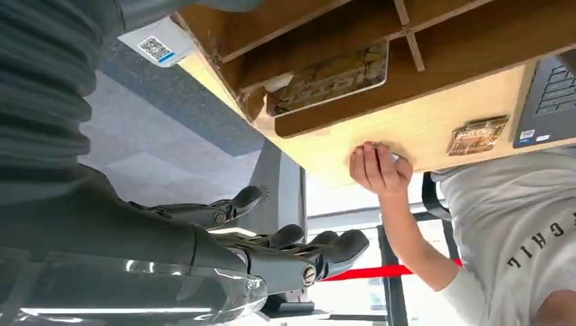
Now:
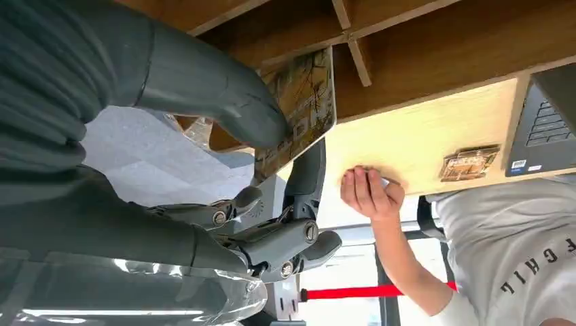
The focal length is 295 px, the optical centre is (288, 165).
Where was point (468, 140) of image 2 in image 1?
[477, 112]
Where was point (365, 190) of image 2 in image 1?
[375, 166]
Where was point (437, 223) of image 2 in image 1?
[442, 203]
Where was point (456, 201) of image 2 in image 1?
[461, 176]
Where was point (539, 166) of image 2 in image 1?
[547, 136]
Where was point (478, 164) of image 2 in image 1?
[486, 136]
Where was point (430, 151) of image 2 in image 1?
[439, 125]
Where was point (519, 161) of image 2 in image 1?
[527, 132]
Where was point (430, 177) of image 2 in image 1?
[438, 152]
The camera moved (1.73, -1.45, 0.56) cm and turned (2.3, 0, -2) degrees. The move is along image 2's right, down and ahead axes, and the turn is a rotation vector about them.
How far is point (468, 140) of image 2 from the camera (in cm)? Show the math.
Match in image 1: (477, 112)
Lens distortion: small
Corrected for the turn = (477, 112) rotated by (-2.3, 0, 2) degrees = (477, 131)
Shift in x = 477 - 468 = 9 px, too small to triangulate
Estimated depth ~ 41.1 cm
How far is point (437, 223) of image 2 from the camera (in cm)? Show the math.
Match in image 1: (442, 203)
Lens distortion: small
Corrected for the turn = (442, 203) rotated by (-2.3, 0, 2) degrees = (441, 221)
Shift in x = 441 - 437 = 4 px, too small to triangulate
Estimated depth ~ 99.3 cm
